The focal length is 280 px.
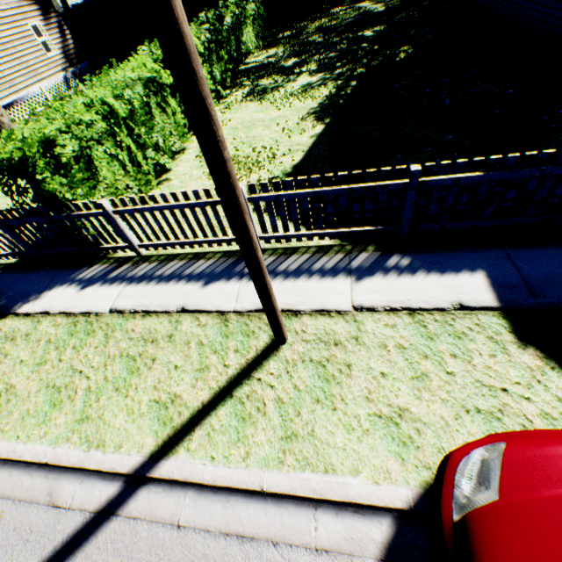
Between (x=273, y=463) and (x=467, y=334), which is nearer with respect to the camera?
(x=273, y=463)

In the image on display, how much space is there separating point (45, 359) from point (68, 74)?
2376 centimetres

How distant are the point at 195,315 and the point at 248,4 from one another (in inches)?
741

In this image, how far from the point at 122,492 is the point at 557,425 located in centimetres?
448

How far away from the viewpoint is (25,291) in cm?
553

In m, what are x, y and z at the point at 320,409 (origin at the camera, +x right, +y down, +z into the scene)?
(0.45, 1.44, 3.14)

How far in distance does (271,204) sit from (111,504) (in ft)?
14.0

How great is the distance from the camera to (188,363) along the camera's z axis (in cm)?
382

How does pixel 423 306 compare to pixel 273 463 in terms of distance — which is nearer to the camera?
pixel 273 463

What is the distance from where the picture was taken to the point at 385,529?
251cm

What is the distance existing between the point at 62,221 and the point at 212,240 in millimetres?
2914

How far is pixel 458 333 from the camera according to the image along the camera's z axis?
3.43 meters

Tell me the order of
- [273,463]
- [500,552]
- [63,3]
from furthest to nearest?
[63,3]
[273,463]
[500,552]

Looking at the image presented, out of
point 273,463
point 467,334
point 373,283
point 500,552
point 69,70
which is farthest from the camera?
point 69,70

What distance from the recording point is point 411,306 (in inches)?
149

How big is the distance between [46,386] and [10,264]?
399cm

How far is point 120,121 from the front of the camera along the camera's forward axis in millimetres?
6258

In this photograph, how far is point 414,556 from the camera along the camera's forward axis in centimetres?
237

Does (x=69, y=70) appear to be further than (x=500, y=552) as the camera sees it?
Yes

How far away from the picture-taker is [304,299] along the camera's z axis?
418 centimetres

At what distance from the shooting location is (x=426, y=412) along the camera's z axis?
2941mm

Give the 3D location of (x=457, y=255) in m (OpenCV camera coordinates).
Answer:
(2.64, -0.37, 4.20)

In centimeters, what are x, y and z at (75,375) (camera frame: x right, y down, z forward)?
(-294, 135, 403)
